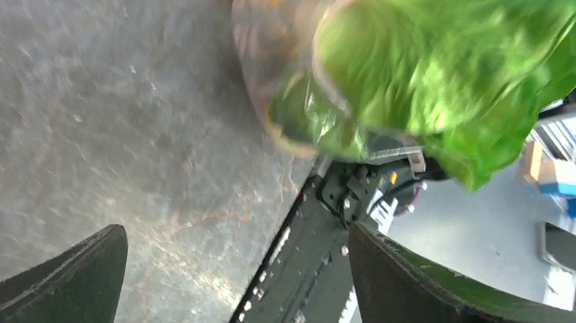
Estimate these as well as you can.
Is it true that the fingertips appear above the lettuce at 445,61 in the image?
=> no
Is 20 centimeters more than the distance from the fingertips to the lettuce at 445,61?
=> yes
